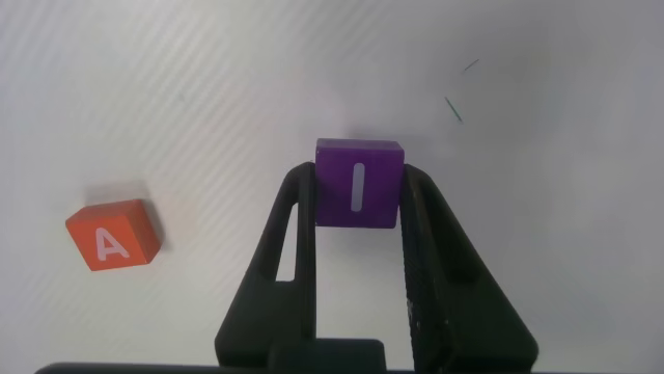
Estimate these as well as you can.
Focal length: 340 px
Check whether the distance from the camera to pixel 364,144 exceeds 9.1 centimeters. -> yes
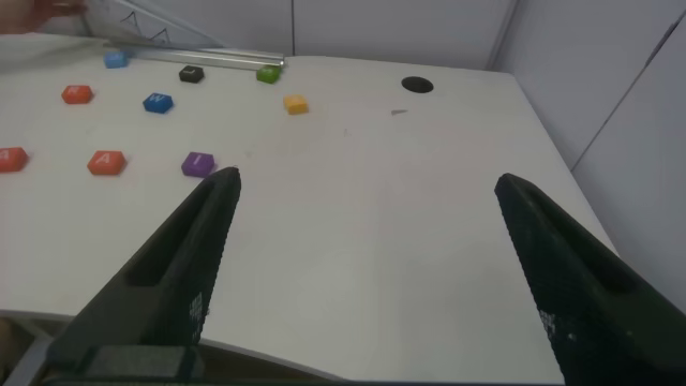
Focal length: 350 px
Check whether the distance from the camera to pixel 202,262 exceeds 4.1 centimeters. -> yes
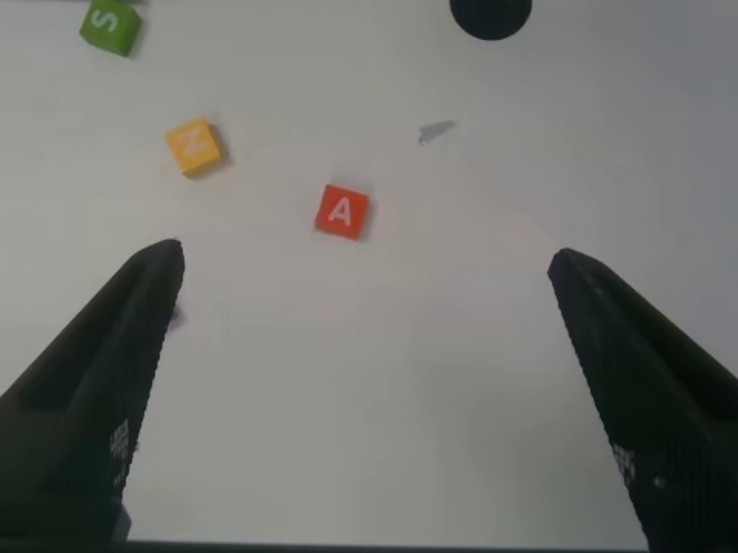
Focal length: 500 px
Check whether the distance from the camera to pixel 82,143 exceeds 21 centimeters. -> yes
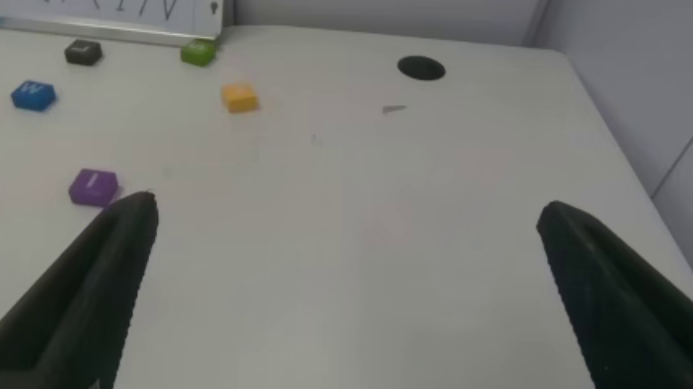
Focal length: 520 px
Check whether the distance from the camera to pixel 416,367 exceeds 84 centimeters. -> no
